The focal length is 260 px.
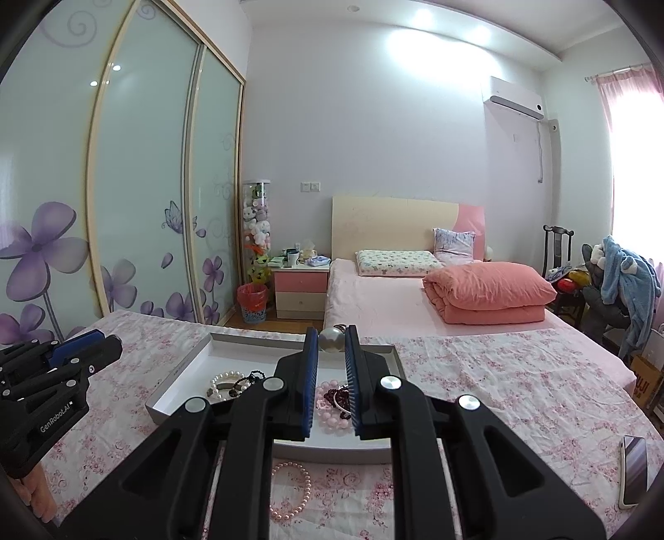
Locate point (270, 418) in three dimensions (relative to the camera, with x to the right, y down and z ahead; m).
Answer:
(-0.018, 0.044, 0.064)

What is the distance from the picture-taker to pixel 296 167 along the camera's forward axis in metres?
2.182

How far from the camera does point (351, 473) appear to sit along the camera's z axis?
20.4 cm

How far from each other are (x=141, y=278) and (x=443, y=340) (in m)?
1.339

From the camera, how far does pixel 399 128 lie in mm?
2053

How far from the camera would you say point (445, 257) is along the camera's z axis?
6.663ft

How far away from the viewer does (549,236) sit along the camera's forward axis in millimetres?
1846

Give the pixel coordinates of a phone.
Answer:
(633, 470)

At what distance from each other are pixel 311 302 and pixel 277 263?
44.4 cm

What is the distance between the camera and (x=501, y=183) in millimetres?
2121

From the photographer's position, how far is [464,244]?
6.842 feet

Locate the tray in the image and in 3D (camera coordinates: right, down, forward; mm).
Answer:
(183, 370), at (-227, 153, 322)

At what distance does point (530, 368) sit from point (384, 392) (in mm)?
463

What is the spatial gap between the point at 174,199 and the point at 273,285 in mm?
1147

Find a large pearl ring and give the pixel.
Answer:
[331,339]

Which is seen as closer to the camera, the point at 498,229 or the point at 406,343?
the point at 406,343

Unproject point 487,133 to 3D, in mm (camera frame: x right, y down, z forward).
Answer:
(1592, -1392, 2000)

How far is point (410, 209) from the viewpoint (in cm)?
217.7

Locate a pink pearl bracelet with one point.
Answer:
(293, 492)

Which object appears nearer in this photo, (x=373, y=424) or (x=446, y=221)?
(x=373, y=424)

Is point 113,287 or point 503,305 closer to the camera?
point 113,287
